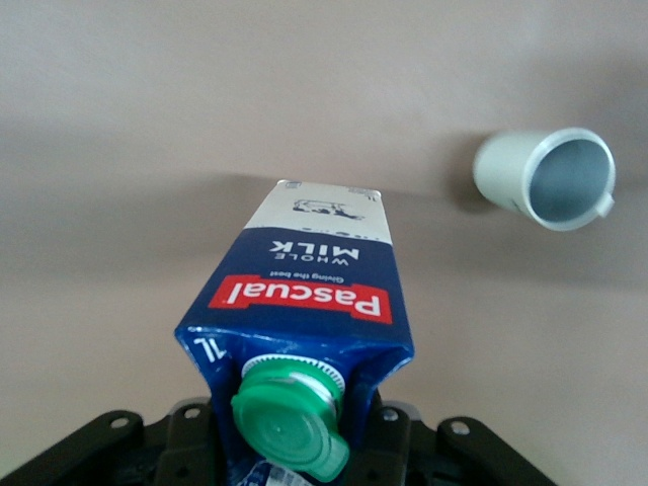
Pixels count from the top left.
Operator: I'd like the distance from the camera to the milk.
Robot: around 12.6 cm
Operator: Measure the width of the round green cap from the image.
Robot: around 2.9 cm
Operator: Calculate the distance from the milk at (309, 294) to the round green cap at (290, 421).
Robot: around 3.9 cm
